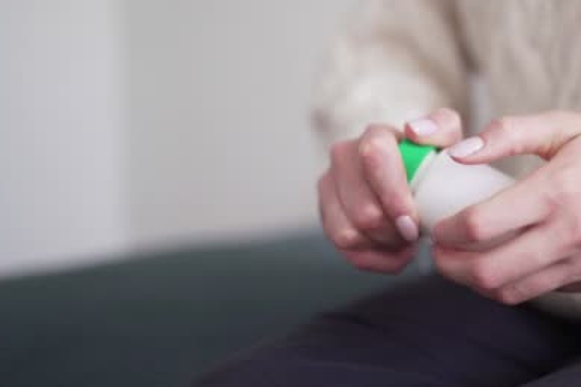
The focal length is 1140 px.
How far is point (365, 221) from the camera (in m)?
0.68
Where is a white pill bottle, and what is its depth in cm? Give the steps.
Pixel: (446, 182)
Opposite edges: (407, 174), (509, 185)
Size in pixels = sqrt((509 - 407)^2 + (185 - 174)^2) = 103 px
Physical size: about 5.7 cm
Distance = focal length * physical size / size in pixels = 1140 * 5.7 / 103 = 63.1 cm
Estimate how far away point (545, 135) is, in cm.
61.9
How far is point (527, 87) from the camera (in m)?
0.85
